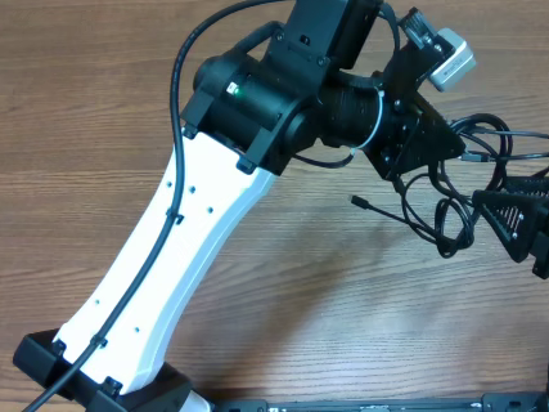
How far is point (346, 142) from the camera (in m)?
0.50
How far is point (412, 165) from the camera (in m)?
0.54
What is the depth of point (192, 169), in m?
0.39
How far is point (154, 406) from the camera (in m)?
0.42
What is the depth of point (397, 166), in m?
0.49
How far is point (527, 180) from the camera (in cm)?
60.5
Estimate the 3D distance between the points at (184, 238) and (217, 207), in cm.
3.0
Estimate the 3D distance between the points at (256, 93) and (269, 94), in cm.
0.9
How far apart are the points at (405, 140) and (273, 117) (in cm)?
14.1
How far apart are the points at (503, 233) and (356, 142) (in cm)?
18.2
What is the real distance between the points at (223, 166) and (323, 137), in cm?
12.3
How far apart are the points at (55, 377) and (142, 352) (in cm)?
10.4
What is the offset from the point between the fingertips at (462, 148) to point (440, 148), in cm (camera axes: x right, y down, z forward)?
-2.3, 0.0, -0.8
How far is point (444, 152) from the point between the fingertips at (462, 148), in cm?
2.6
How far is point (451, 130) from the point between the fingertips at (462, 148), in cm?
3.6
